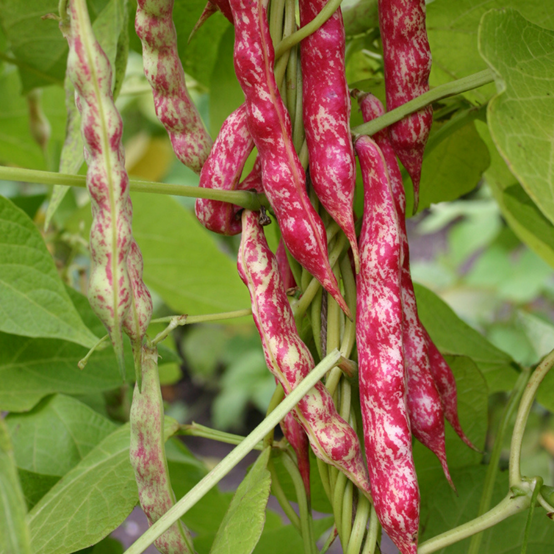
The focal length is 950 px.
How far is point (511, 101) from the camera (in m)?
0.310
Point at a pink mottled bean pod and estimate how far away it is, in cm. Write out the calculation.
Location: (413, 328)
Edges: (371, 95), (451, 483)
Size in pixels = sqrt((451 - 371)**2 + (483 - 95)**2) = 396 px
Actual size ~ 14.1 cm
Distance = focal length * actual size / size in pixels = 950 * 14.1 / 396 = 33.8 cm
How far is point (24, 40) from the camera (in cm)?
48.1
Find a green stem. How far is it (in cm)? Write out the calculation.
Location: (426, 101)
Edges: (353, 133), (492, 71)
Size in pixels = sqrt((492 - 353)**2 + (133 - 71)**2) = 152 px
Actual size ~ 5.2 cm
Distance = focal length * actual size / size in pixels = 950 * 5.2 / 152 = 32.5 cm
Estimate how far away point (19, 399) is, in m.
0.457
